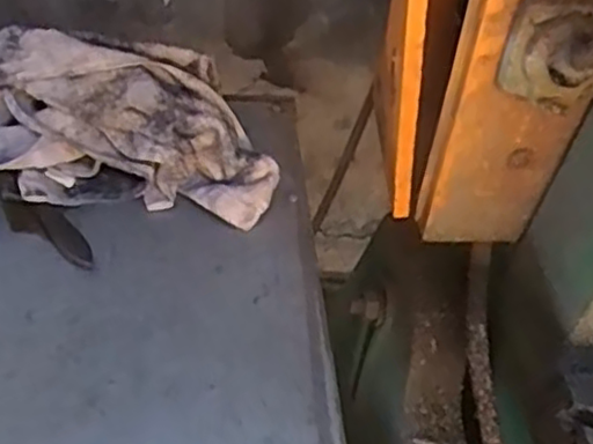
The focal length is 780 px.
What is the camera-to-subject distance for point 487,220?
0.734 meters

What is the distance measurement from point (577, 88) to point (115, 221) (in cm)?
38.0

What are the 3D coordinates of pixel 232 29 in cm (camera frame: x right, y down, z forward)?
(-11.7, -35.0, 142.0)

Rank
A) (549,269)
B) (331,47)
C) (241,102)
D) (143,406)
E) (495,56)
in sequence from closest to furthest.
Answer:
(143,406) < (495,56) < (549,269) < (241,102) < (331,47)

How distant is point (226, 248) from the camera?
643 mm

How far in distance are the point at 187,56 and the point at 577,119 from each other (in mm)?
329

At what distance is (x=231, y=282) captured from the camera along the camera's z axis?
0.621 meters

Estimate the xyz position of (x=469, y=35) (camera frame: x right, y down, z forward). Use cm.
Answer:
(13.2, -14.3, 60.1)

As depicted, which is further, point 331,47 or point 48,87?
point 331,47

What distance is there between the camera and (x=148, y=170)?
2.163ft

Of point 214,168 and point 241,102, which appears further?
point 241,102

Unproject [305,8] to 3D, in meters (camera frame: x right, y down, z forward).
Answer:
(0.015, -0.377, 1.382)

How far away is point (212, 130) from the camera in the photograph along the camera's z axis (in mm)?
645

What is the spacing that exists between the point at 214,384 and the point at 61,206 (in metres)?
0.214

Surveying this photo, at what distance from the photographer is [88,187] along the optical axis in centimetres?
66.6

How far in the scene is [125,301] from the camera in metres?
0.598

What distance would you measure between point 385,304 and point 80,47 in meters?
0.501

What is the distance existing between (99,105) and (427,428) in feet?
1.626

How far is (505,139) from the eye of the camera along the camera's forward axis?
667 mm

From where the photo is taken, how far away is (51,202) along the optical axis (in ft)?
2.137

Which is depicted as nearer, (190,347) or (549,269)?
(190,347)

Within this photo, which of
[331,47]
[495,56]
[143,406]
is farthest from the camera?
[331,47]

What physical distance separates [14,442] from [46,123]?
0.881ft
